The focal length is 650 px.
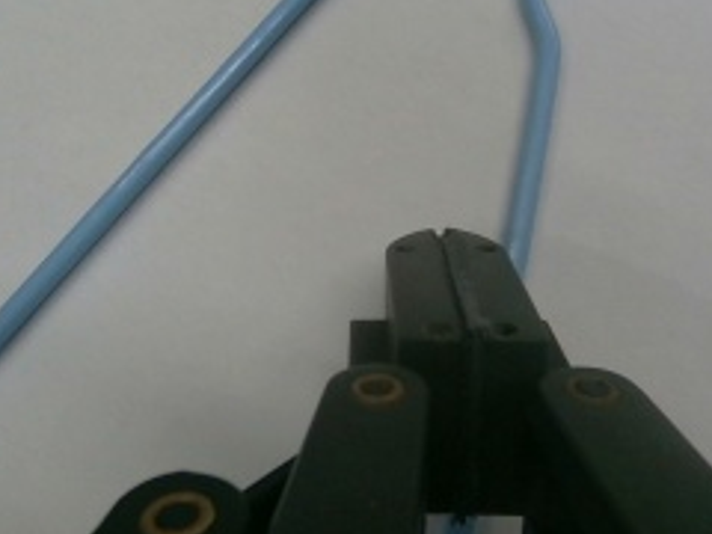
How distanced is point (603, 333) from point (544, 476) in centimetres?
7.9

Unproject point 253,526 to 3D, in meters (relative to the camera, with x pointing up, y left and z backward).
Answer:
(-0.024, 0.009, -0.060)

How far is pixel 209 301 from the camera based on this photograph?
152mm

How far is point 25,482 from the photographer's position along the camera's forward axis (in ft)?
0.477

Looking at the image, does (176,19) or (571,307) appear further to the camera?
(176,19)

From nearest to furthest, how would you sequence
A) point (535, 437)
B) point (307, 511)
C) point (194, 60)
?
point (307, 511), point (535, 437), point (194, 60)

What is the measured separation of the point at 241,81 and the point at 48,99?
5.0 cm

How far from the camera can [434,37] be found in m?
0.164

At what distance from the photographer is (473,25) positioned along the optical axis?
164mm

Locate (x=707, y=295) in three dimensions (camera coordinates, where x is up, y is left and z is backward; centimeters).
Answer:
(-0.6, -8.0, -14.3)

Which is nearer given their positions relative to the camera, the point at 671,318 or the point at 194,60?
the point at 671,318

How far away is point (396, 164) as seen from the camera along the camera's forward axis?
0.157 m

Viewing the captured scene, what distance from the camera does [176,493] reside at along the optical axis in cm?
5.8

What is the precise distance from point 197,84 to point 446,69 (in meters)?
0.063

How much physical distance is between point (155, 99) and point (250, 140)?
0.089 feet

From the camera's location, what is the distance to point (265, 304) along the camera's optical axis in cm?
15.1

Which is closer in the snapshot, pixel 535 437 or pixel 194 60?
pixel 535 437

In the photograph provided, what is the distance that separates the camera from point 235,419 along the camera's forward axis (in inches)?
5.73

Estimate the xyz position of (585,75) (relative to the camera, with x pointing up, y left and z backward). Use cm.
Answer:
(4.8, -5.8, -15.9)

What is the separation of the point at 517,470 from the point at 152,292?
103 millimetres

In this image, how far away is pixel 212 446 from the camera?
14.5cm

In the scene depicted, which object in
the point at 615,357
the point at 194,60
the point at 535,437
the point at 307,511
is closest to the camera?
the point at 307,511

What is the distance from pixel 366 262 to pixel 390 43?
0.058 metres
